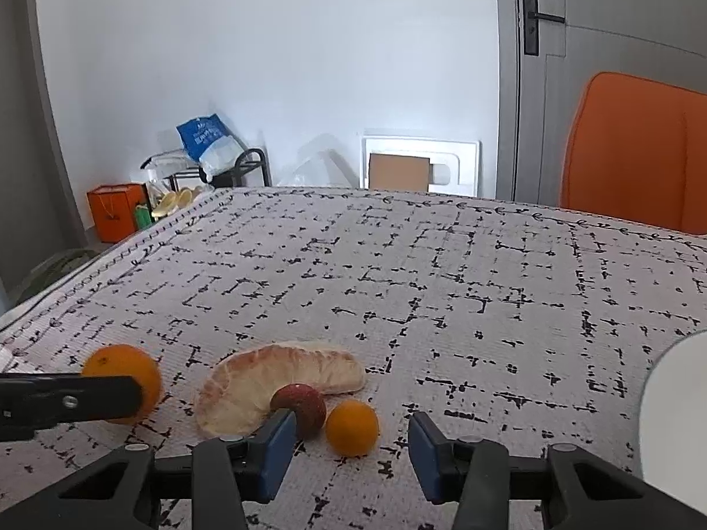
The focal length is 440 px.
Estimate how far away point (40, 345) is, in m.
0.270
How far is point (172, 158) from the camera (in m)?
1.785
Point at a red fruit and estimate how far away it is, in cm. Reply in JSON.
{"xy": [304, 397], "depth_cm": 19.0}
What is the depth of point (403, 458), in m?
0.184
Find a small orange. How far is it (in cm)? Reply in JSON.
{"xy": [353, 429], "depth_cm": 18.0}
